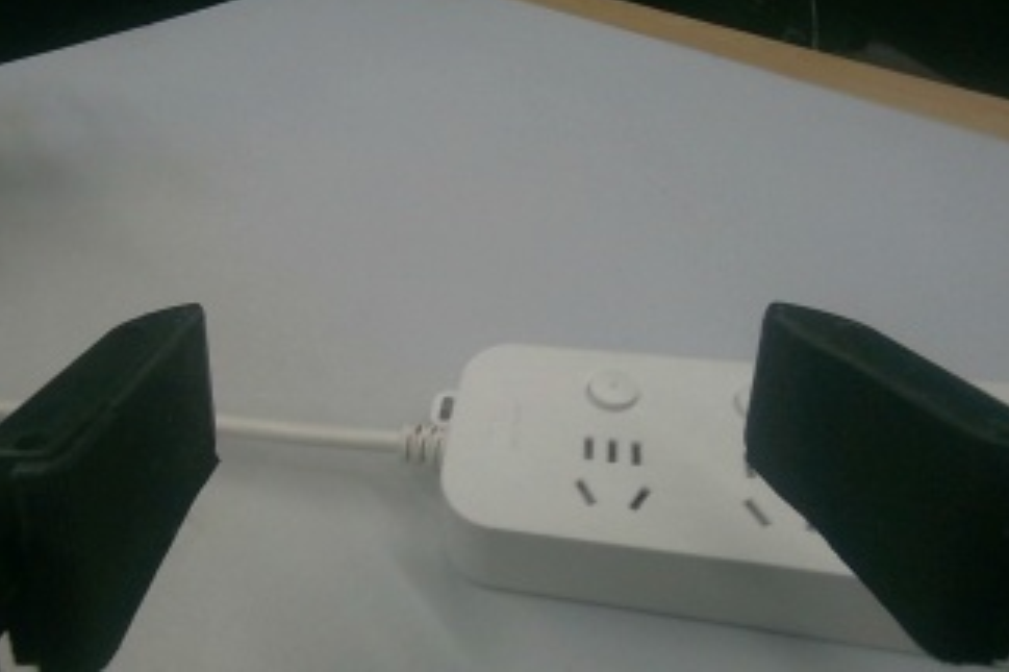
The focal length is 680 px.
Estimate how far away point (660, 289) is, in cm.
27.9
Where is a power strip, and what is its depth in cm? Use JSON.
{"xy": [613, 507], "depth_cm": 17.2}
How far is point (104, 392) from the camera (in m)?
0.069
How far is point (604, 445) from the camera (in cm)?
18.7
